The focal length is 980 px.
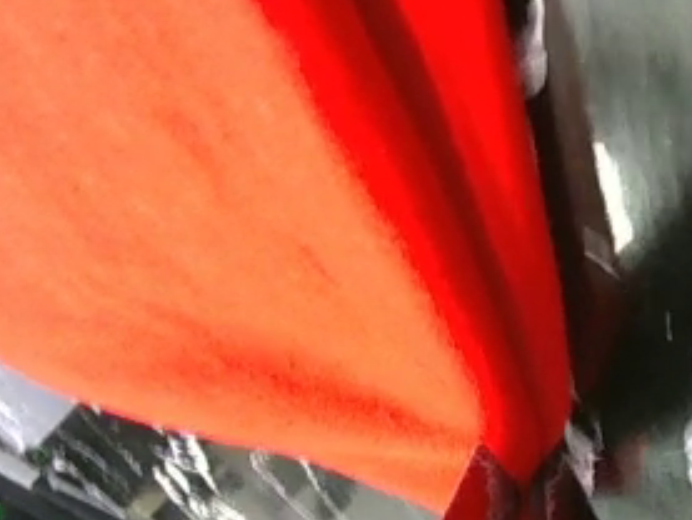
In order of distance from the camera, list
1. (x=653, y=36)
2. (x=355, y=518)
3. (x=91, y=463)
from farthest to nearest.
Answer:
1. (x=91, y=463)
2. (x=355, y=518)
3. (x=653, y=36)

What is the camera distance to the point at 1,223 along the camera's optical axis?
0.187 metres

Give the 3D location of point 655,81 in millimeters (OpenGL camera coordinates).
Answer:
(27, 16, -84)

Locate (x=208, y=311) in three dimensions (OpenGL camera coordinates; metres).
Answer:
(-0.021, -0.008, -0.162)

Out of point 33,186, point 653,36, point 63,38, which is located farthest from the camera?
point 33,186

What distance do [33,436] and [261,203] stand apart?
12.82 inches

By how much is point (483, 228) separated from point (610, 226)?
1.4cm

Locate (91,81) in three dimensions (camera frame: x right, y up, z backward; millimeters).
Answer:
(-31, 22, -134)

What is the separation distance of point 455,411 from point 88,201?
66mm

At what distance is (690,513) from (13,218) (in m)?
0.123

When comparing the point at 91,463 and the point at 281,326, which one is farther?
the point at 91,463

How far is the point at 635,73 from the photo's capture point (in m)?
0.085

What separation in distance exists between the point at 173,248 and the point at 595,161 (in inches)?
2.98

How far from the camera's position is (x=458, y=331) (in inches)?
4.54

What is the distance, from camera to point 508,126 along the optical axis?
0.096 m

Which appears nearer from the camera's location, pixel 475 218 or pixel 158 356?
pixel 475 218

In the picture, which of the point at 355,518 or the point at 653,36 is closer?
the point at 653,36

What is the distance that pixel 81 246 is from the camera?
0.566 feet

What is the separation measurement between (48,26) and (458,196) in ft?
0.191

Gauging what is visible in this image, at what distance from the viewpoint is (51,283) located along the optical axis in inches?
7.62

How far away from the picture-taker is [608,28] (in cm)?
8.4

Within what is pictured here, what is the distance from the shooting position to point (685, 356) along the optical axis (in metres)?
0.109

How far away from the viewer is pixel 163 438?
294mm
